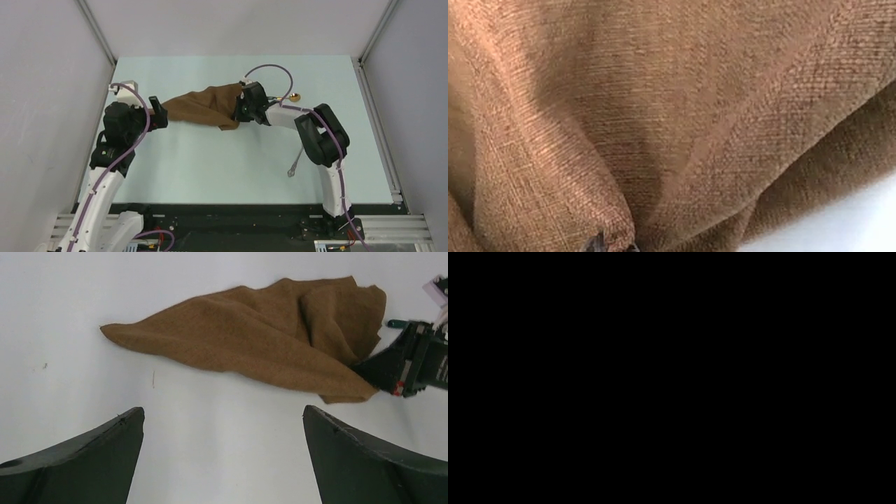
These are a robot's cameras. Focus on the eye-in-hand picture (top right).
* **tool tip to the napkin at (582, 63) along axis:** 4 centimeters
